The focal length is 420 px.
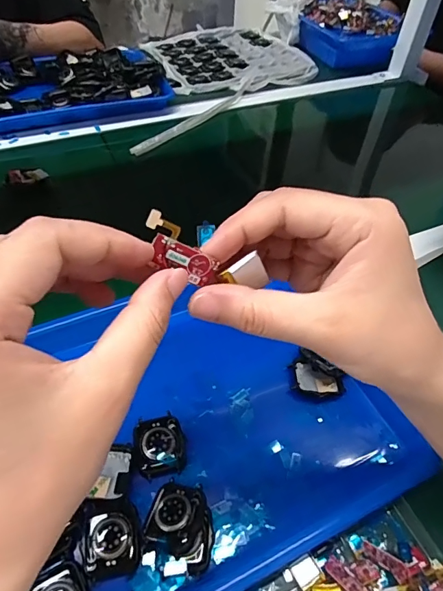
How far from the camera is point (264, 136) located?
2.083m

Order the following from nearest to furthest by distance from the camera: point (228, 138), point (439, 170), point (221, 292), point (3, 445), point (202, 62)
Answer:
point (3, 445) < point (221, 292) < point (202, 62) < point (439, 170) < point (228, 138)

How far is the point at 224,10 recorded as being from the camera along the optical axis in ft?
6.831

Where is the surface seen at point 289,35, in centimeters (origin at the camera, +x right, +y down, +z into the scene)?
(15.2, -57.8, 93.6)

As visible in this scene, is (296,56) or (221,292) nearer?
(221,292)

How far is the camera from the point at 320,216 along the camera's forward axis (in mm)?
171

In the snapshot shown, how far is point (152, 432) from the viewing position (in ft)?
1.073

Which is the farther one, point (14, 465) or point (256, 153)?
point (256, 153)

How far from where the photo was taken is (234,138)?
84.09 inches

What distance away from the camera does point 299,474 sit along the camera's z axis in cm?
32.8

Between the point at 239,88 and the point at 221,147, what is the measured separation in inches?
57.48

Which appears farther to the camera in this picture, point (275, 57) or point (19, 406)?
point (275, 57)

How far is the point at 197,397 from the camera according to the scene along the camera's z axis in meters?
0.359

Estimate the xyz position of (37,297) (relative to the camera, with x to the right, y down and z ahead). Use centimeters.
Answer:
(-5.4, 0.1, 12.4)

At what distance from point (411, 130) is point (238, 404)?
126.4cm

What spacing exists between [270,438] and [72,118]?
0.605m

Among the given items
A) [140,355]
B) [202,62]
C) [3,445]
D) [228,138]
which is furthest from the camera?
[228,138]

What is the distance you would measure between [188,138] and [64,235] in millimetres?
2200

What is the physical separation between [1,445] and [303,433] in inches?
10.97

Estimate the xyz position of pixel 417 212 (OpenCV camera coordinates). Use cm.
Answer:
(66.4, -28.3, 142.7)

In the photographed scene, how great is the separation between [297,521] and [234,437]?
0.076 metres

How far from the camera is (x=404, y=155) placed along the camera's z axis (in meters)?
1.353

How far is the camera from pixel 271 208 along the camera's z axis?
17.3cm
